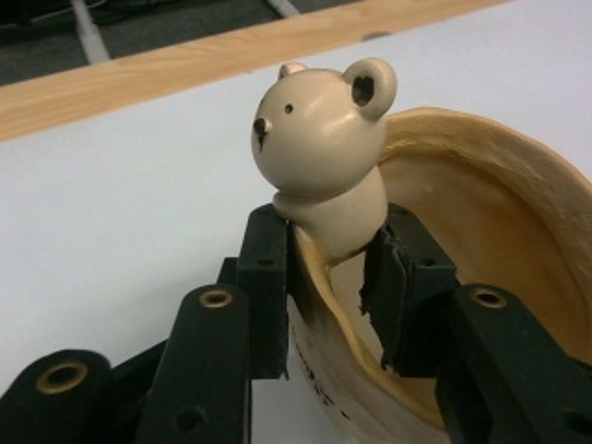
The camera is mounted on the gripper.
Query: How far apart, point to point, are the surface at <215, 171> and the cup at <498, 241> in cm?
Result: 16.0 centimeters
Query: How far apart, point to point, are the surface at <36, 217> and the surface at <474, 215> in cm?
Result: 22.0 centimeters
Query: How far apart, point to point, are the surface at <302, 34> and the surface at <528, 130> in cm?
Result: 22.2 centimeters
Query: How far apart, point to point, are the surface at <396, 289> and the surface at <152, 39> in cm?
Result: 161.6 centimeters
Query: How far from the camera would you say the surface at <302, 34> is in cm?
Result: 38.8 centimeters
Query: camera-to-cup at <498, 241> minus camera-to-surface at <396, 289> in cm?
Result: 7.1 centimeters
